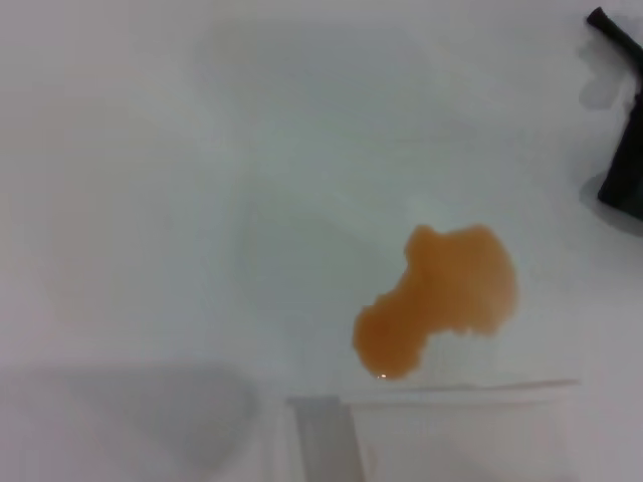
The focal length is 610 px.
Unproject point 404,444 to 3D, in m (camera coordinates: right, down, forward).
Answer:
(0.031, 0.070, 0.213)

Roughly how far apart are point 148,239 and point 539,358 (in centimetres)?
15.5

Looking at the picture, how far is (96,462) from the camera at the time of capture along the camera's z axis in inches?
7.64

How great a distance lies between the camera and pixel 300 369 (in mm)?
217

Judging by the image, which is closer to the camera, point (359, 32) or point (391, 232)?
point (391, 232)

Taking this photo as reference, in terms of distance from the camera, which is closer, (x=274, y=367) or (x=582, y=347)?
(x=274, y=367)

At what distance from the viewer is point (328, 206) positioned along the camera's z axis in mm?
246

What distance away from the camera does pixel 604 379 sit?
0.779ft

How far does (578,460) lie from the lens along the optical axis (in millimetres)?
222

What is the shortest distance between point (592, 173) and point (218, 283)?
0.175 m

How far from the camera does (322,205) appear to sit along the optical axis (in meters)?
0.246

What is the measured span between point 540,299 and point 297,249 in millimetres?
99

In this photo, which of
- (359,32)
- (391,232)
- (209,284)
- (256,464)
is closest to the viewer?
(256,464)

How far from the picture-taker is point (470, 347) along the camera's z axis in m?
0.233

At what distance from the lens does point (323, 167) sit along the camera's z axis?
9.98 inches

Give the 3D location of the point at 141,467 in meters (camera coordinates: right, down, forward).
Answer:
(-0.055, 0.071, 0.196)

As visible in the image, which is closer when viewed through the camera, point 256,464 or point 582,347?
point 256,464

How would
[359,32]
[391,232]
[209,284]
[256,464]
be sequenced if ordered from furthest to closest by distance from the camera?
[359,32], [391,232], [209,284], [256,464]

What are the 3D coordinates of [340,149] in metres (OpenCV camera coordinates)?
(0.011, -0.040, 0.259)

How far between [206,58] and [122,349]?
13.0 cm

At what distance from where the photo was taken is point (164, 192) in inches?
9.29

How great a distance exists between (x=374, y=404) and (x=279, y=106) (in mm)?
129
